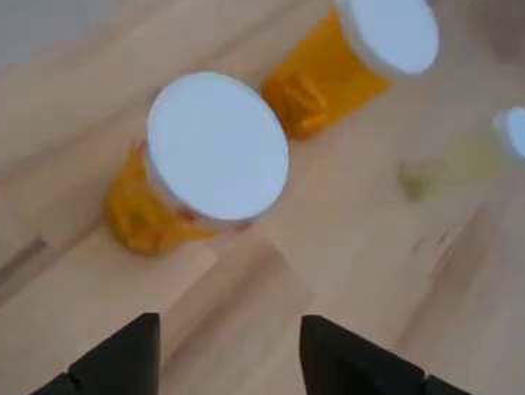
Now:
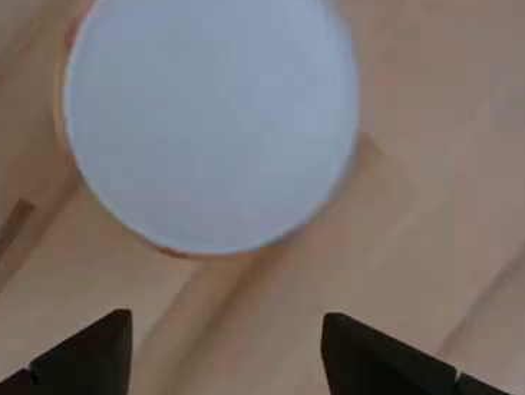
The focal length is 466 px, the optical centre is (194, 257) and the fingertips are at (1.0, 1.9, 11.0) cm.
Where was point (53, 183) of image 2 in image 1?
[66, 232]
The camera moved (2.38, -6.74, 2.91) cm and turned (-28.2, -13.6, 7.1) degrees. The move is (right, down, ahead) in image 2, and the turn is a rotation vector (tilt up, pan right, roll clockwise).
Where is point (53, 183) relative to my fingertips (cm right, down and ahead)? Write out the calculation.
Match in image 1: (66, 232)
Lens distortion: small
Without the rotation = (66, 232) rotated by (28.2, 13.6, -7.1) degrees = (153, -8)
Shift in y = -8 - 183 = -191 px
Pixels from centre = -8 - 257 = -265 px
Depth = (focal length * move down - pixels from centre * move ahead) / shift = (466 * (-6.74) - (-265) * 2.91) / (-191) = (-3140.84 - (-771.15)) / (-191) = -2369.69 / (-191) = 12.4 cm
Right of the camera = (x - centre x) * depth / focal length = (53 - 194) * 12.4 / 466 = -3.8 cm
Down from the camera = (y - centre y) * depth / focal length = (183 - 257) * 12.4 / 466 = -2.0 cm
From the fingertips = (right, down, depth) - fingertips = (-3.8, -2.0, 12.4) - (1.0, 1.9, 11.0) = (-4.8, -3.9, 1.4) cm
Between the fingers? no
